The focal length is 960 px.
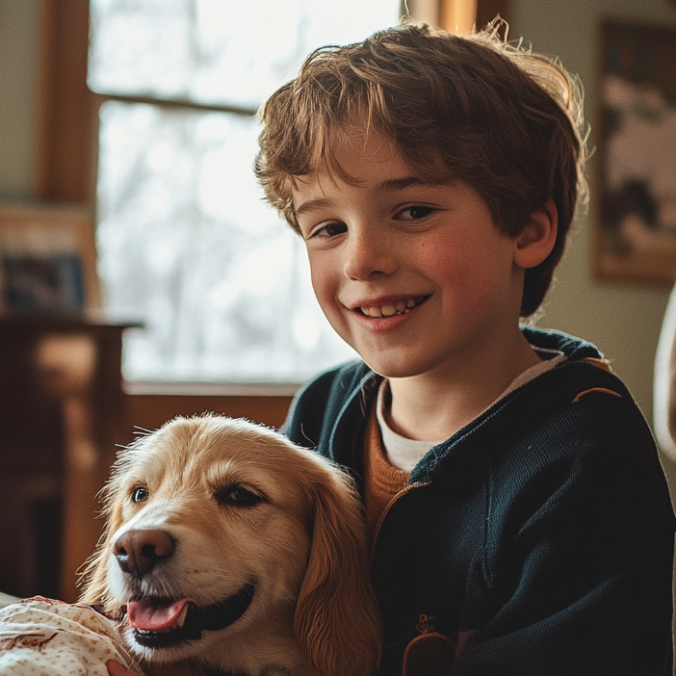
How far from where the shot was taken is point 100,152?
288 centimetres

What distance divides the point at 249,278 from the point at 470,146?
6.86 ft

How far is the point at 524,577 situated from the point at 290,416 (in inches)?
23.4

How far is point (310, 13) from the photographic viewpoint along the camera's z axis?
316cm

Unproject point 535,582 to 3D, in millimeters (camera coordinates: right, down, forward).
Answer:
(185, 228, 897)

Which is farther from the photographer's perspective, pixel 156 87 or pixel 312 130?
pixel 156 87

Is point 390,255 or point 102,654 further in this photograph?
point 390,255

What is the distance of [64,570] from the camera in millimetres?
2339

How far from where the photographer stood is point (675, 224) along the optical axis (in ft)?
11.9

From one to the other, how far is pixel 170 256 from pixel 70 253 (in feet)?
1.36

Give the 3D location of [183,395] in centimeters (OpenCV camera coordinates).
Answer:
(-46, 17, 289)

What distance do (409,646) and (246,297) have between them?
2.20 metres

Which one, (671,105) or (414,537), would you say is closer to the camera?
(414,537)

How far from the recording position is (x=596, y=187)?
11.4 ft

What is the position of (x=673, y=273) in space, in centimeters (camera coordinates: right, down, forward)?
(127, -24, 363)

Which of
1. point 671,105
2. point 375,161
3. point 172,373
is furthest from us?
point 671,105

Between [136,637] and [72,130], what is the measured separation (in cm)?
212

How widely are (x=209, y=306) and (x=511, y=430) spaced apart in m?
2.13

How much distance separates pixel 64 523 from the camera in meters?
2.37

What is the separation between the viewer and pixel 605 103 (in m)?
3.48

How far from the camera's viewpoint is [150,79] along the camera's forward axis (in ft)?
9.74

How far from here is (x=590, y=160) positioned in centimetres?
345

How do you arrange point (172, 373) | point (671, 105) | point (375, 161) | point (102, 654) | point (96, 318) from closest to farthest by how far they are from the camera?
point (102, 654), point (375, 161), point (96, 318), point (172, 373), point (671, 105)
